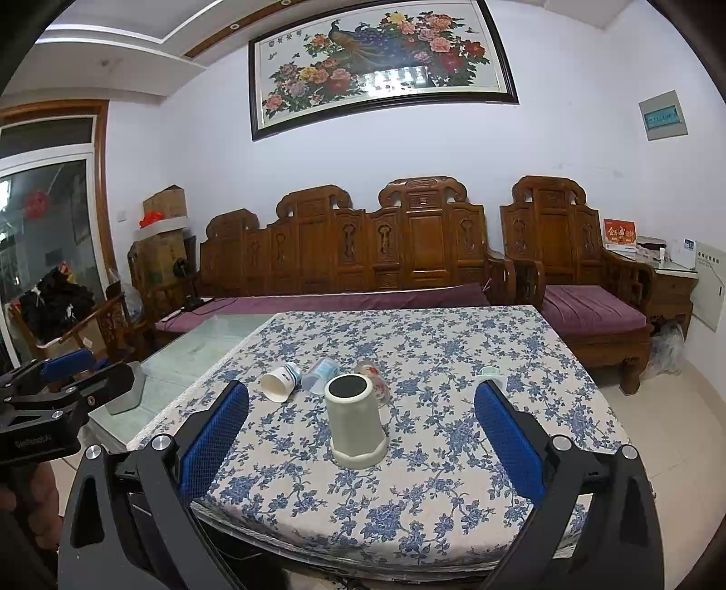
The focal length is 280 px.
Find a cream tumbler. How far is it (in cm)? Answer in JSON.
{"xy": [359, 443], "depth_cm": 36.7}
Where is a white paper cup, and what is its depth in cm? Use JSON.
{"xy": [278, 384], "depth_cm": 55.2}
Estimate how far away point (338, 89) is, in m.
1.420
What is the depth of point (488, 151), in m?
1.353
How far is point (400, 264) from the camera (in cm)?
160.9
